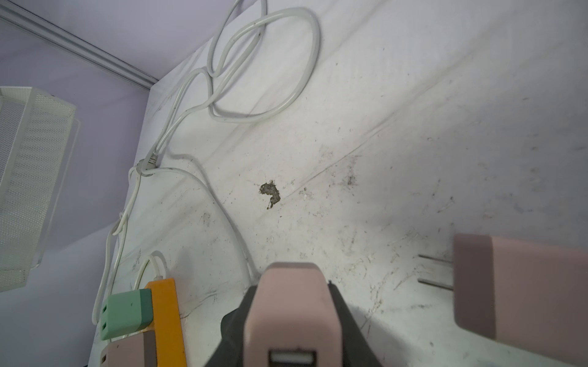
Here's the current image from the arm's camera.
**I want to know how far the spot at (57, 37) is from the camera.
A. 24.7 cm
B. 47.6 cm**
B

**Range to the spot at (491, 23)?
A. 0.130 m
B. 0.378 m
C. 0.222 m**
A

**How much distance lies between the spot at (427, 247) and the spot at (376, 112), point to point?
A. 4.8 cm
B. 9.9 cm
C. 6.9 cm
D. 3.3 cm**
B

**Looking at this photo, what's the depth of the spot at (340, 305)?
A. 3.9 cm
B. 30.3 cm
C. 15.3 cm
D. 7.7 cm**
D

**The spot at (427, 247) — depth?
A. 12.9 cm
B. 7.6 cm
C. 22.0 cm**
A

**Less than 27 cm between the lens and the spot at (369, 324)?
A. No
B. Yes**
B

